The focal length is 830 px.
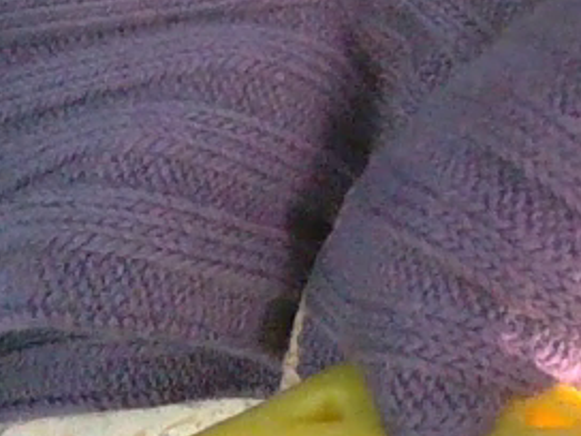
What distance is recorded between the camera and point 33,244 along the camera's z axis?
0.319 ft

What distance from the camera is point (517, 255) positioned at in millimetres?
71

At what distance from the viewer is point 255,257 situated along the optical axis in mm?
99

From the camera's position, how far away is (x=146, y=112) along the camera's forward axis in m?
0.10

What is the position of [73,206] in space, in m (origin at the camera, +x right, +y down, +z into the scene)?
(-0.024, -0.002, 0.097)

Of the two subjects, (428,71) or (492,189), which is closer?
(492,189)

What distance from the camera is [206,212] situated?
9.7cm

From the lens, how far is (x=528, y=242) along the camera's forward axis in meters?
0.07

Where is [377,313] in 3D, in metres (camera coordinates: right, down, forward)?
(0.008, 0.009, 0.077)

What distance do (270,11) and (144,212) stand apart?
0.091ft

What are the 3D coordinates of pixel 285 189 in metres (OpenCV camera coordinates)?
(0.000, -0.004, 0.100)

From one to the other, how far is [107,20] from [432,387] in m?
0.06

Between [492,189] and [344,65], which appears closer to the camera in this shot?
[492,189]

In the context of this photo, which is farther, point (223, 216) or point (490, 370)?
point (223, 216)

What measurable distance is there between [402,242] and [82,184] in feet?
0.13

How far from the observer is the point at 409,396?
0.07m

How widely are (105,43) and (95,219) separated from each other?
21mm

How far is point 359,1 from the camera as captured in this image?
0.325ft

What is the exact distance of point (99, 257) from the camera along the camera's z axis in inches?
3.75
